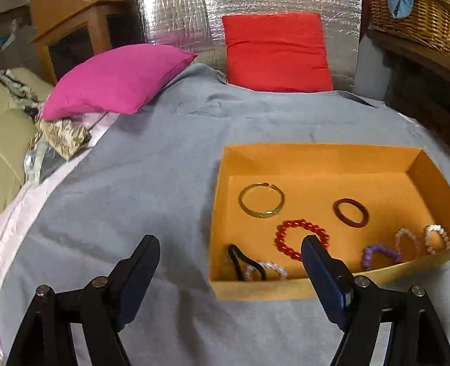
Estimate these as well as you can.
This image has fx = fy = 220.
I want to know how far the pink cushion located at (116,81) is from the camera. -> 0.403 m
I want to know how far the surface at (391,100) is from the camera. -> 0.817 m
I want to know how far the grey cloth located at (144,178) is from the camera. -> 0.376 m
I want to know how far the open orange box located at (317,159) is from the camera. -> 0.310 m
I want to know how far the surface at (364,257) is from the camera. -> 0.215 m
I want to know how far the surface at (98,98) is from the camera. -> 0.399 m
